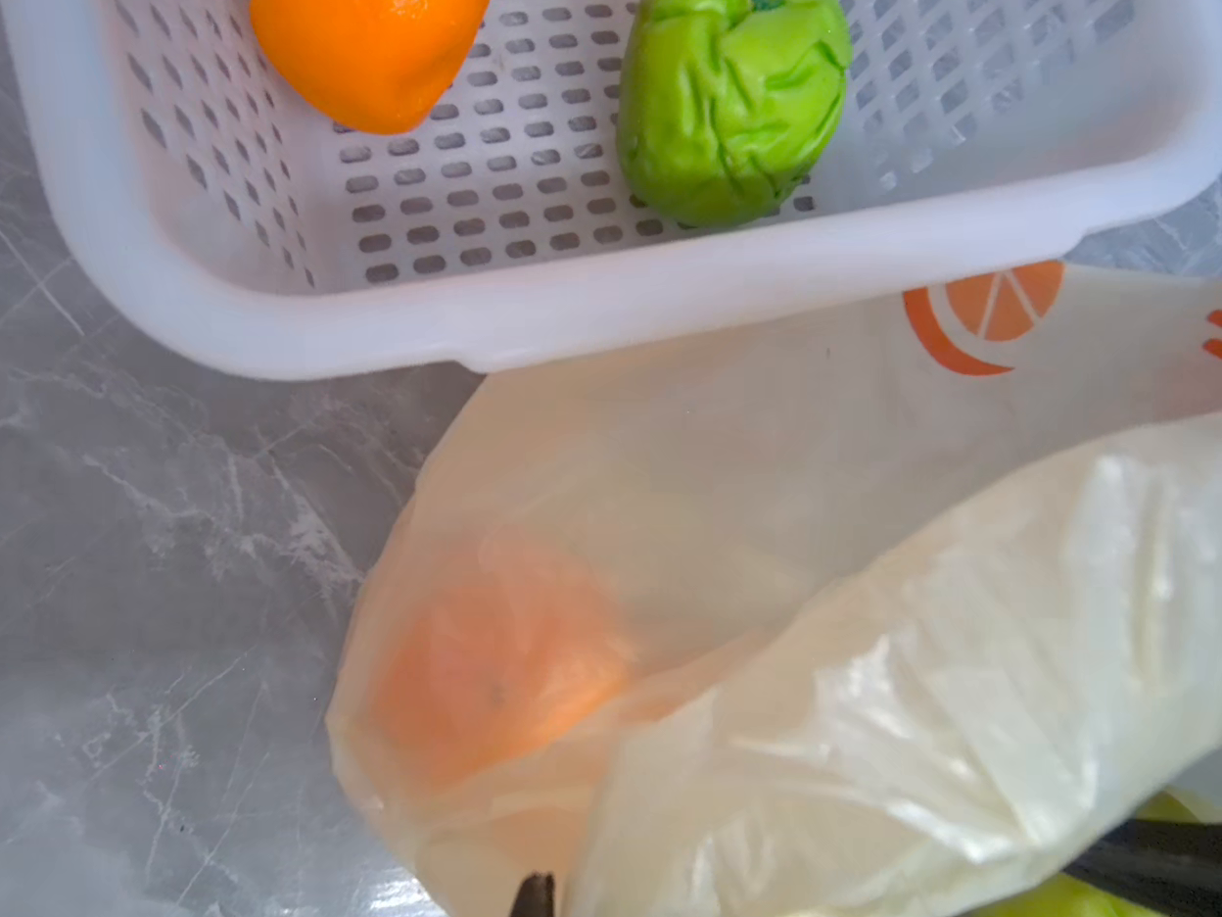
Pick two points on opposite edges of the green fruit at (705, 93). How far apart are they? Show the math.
Actual size ≈ 6.3 cm
Endpoints: (621, 93), (844, 93)
Size in pixels = 844 - 621 = 223 px
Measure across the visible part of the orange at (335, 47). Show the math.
Actual size ≈ 5.5 cm
Endpoints: (262, 47), (470, 47)
Size in pixels = 470 - 262 = 208 px
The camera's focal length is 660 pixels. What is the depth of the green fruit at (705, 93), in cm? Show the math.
Depth = focal length × actual size / size in pixels = 660 × 6.3 / 223 = 18.6 cm
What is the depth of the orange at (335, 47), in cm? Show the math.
Depth = focal length × actual size / size in pixels = 660 × 5.5 / 208 = 17.5 cm
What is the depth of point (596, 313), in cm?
12.7
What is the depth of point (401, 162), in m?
0.220
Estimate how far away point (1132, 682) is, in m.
0.066
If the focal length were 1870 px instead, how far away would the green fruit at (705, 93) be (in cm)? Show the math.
Depth = focal length × actual size / size in pixels = 1870 × 6.3 / 223 = 52.8 cm
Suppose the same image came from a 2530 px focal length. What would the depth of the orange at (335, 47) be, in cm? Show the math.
Depth = focal length × actual size / size in pixels = 2530 × 5.5 / 208 = 66.9 cm
